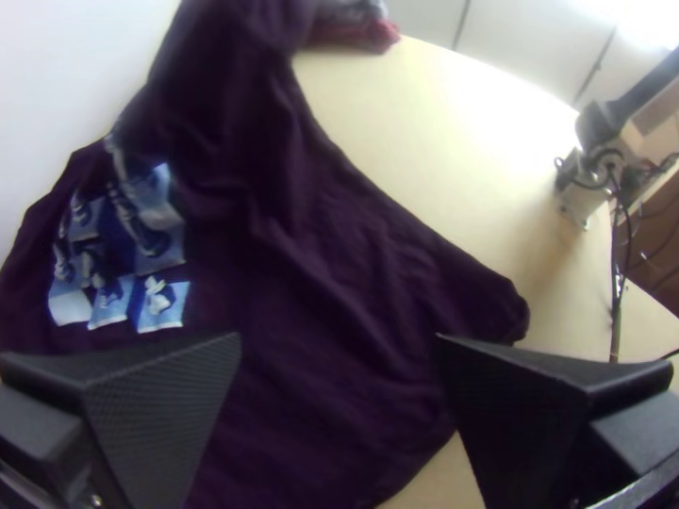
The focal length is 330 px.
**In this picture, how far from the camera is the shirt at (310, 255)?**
Close to 0.296 m.

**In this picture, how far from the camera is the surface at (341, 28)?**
Close to 0.449 m.

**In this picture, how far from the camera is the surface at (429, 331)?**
Close to 0.275 m.

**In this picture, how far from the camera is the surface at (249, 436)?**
Close to 0.227 m.

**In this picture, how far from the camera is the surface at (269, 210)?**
Close to 0.299 m.

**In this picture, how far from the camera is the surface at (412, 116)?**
Close to 0.405 m.

